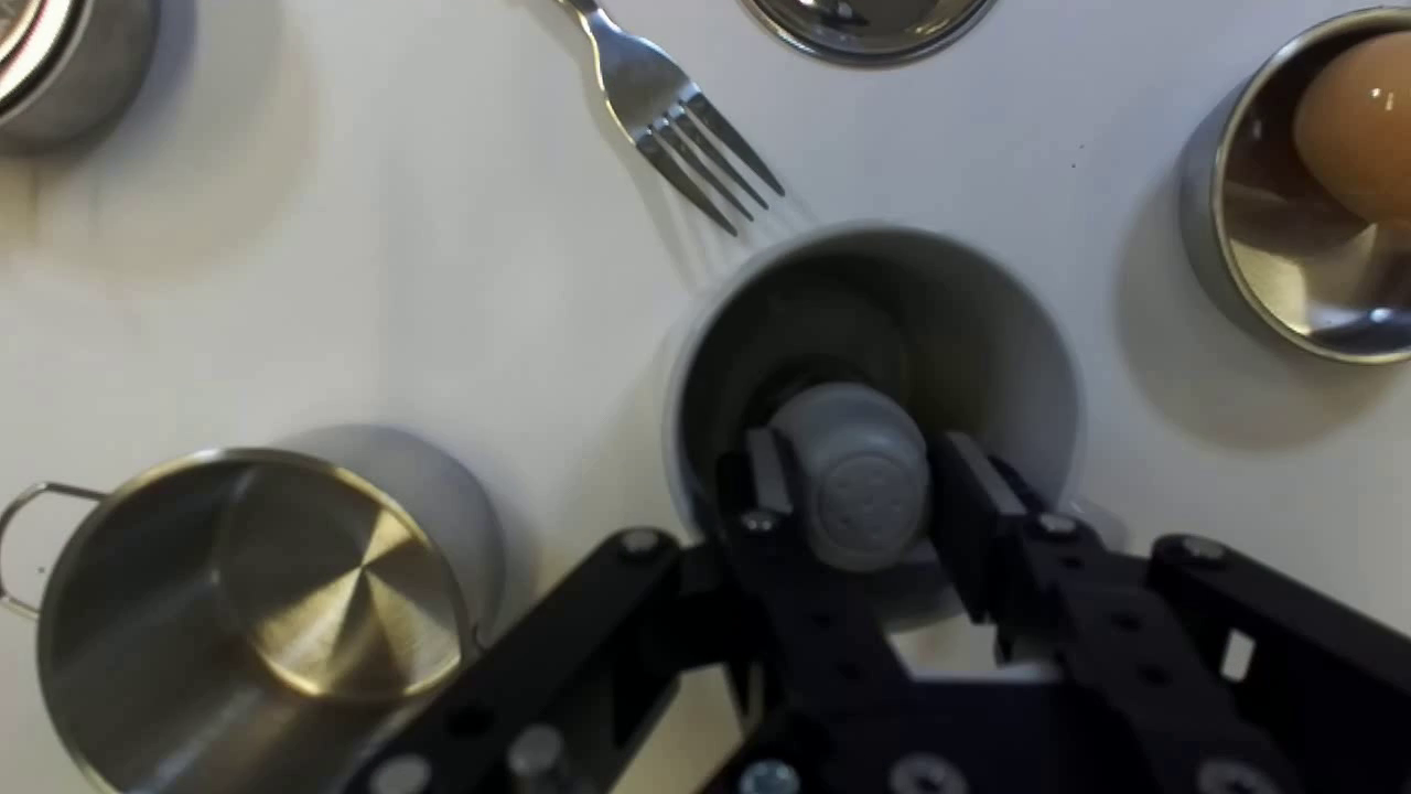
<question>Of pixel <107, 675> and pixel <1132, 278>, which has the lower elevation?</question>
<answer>pixel <1132, 278></answer>
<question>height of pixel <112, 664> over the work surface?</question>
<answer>5.2 centimetres</answer>
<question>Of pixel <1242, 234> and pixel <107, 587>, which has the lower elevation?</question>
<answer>pixel <1242, 234></answer>
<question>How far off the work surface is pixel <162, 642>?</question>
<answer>3.4 centimetres</answer>
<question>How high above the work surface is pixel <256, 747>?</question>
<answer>3.4 centimetres</answer>
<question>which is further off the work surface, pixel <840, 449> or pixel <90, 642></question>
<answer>pixel <840, 449></answer>
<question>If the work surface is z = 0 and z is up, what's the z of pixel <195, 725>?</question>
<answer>3.9 centimetres</answer>
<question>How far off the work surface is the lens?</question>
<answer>24.7 centimetres</answer>
